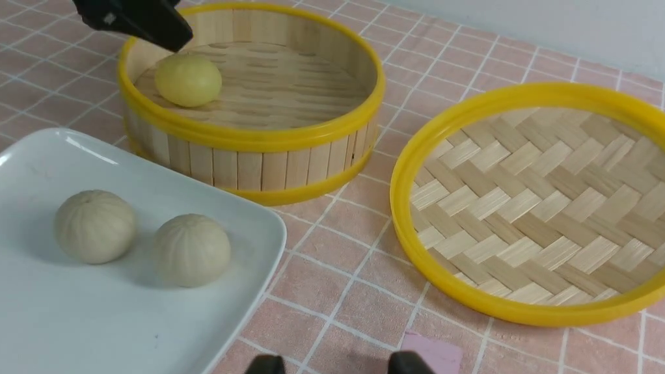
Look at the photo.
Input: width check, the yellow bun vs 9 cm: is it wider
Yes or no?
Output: No.
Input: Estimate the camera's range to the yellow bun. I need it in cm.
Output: 48.6 cm.
